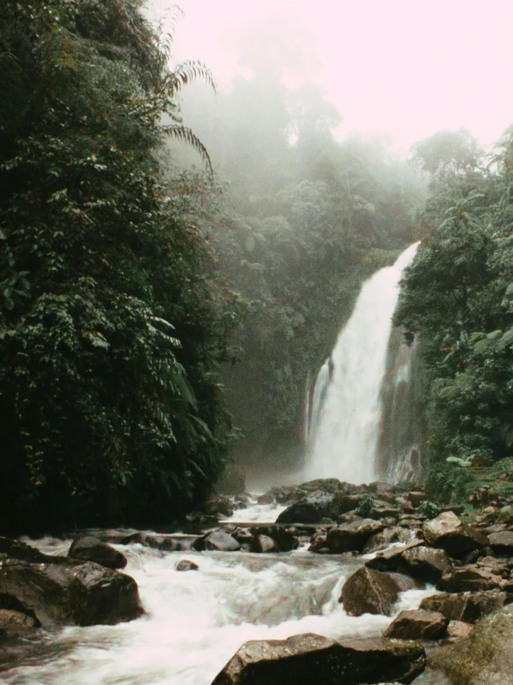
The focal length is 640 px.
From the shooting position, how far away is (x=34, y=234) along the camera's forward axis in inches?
325

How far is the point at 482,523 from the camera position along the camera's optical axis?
8279 millimetres

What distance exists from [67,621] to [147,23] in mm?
12201

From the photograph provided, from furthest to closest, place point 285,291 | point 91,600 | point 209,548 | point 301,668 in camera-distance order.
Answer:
point 285,291 → point 209,548 → point 91,600 → point 301,668

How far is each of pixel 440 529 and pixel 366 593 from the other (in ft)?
6.05

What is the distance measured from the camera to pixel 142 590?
6687mm

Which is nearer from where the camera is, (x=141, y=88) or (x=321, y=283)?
(x=141, y=88)

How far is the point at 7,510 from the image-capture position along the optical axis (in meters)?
8.89

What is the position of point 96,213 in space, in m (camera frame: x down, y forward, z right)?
(-1.62, 8.58, -1.95)

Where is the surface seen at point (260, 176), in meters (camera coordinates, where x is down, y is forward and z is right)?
(-9.17, 36.41, 0.52)

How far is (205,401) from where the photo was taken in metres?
12.6

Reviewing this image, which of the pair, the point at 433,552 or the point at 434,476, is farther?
the point at 434,476

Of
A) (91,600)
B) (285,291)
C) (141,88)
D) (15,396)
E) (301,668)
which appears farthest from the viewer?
(285,291)

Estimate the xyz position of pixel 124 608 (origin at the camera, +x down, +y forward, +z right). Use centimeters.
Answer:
(242, 599, -114)

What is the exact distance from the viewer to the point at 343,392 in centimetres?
2436

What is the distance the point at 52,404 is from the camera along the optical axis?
24.9ft

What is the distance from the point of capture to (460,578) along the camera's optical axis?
5673mm

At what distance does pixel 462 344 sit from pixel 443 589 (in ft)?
33.6

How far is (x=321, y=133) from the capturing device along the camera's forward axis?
3834 cm

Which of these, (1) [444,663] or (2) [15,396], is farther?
(2) [15,396]

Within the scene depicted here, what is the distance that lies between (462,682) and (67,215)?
6.83 metres

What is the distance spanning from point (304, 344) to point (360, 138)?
21978mm

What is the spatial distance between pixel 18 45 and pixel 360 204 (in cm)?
2452
